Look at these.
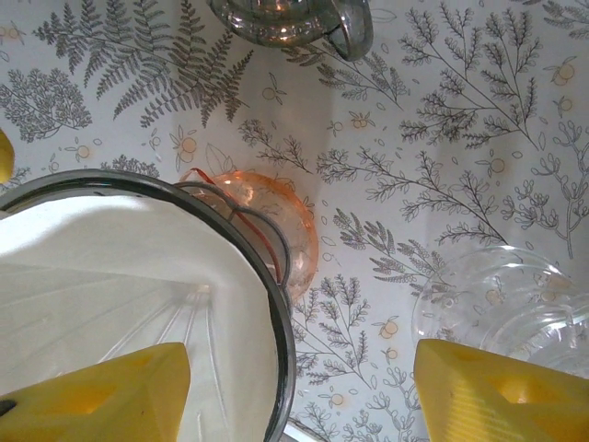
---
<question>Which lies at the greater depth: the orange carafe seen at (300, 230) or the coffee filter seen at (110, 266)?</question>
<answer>orange carafe</answer>
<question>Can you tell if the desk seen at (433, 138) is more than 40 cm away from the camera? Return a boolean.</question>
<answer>False</answer>
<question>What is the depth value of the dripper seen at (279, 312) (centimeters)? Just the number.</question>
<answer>9.1</answer>
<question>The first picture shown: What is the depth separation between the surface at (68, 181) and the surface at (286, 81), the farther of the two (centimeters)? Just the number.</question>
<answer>14.8</answer>
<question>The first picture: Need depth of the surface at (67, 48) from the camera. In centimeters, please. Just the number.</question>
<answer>25.4</answer>
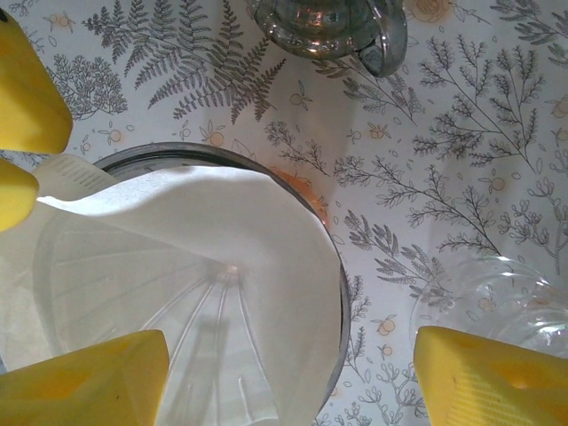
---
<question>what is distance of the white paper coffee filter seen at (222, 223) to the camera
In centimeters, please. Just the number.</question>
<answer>12.1</answer>
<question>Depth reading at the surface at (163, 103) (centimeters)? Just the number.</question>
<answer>26.6</answer>
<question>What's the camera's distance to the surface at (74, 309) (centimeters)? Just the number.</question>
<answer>11.5</answer>
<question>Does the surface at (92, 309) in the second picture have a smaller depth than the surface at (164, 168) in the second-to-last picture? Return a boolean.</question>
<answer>True</answer>
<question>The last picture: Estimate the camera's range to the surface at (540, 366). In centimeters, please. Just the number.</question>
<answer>7.0</answer>
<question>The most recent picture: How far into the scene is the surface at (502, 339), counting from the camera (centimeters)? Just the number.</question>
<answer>26.0</answer>
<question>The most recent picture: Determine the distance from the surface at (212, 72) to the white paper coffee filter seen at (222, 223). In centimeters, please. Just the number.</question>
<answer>18.0</answer>
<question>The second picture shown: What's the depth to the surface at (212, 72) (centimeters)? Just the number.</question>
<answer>26.1</answer>
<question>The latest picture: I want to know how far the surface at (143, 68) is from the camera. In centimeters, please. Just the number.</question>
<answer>26.5</answer>
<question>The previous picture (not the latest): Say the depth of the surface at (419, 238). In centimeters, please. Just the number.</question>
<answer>24.8</answer>
